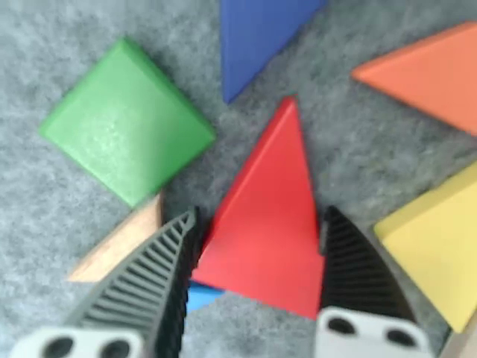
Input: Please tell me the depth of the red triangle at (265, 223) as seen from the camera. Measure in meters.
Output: It's 0.109 meters away.
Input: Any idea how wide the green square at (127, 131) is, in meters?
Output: I'd estimate 0.034 meters.
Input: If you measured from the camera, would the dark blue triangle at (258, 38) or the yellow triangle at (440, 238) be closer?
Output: Pretty sure it's the dark blue triangle.
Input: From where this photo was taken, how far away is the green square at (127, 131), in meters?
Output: The depth is 0.093 meters.
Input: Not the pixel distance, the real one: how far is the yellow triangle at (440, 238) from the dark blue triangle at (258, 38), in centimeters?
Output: About 9.2 centimeters apart.
